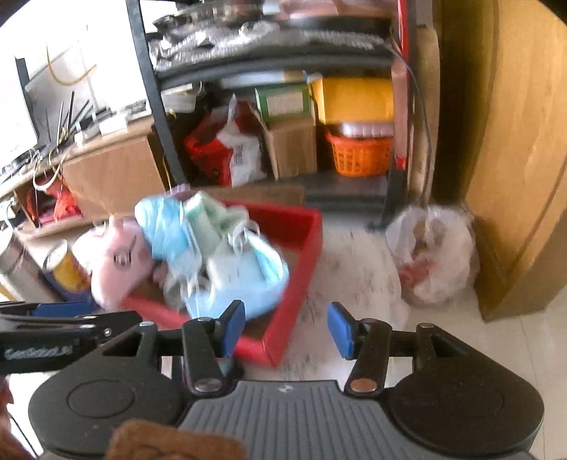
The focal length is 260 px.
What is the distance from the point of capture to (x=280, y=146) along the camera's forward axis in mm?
658

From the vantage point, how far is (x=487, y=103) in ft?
1.400

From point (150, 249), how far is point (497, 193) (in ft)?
2.261

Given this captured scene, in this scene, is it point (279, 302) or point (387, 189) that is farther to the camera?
point (387, 189)

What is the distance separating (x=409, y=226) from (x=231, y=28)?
0.588m

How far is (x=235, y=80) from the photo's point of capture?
782 mm

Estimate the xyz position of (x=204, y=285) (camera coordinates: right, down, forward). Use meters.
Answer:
(-0.087, 0.042, 0.271)

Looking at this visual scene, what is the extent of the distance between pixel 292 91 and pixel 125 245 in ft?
1.847

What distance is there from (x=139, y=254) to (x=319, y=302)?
21.7 centimetres

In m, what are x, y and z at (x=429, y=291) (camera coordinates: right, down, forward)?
(0.237, 0.075, 0.386)

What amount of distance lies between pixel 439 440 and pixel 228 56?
0.586 m

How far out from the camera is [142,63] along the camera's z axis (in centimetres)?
40.8

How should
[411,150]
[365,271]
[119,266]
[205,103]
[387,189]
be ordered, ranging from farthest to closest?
[205,103], [387,189], [411,150], [365,271], [119,266]

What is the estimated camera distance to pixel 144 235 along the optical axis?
10.76 inches

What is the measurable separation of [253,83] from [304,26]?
1.540 feet

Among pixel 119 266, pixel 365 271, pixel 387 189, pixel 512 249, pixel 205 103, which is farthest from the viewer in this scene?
pixel 205 103

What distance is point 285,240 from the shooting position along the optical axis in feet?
1.216

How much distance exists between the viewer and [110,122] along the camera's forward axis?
23.61 inches

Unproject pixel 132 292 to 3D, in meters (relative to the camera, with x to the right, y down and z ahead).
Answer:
(-0.180, 0.055, 0.268)

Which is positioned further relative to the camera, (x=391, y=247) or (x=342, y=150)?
(x=342, y=150)

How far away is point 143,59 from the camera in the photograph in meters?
0.400

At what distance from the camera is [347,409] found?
4.8cm
